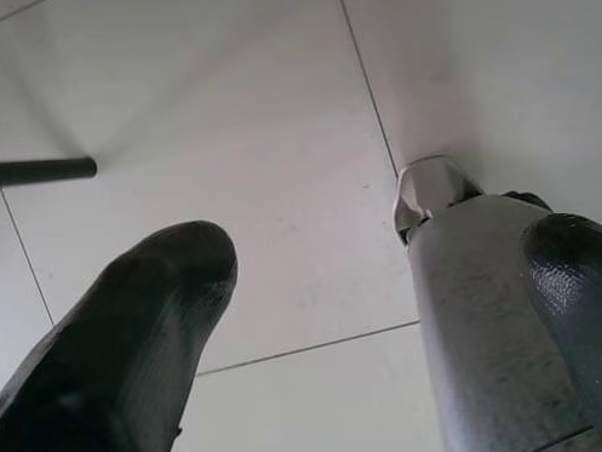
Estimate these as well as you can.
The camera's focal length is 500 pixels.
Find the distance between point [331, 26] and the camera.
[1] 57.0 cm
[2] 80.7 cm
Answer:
1
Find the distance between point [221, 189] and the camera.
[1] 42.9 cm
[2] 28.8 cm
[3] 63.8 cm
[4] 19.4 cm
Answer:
3
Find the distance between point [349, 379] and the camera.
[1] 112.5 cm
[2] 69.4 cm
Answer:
2
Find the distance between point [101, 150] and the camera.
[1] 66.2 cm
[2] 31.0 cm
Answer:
1
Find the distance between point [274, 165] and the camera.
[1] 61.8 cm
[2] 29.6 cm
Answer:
1
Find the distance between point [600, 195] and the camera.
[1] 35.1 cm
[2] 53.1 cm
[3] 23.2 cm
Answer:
2
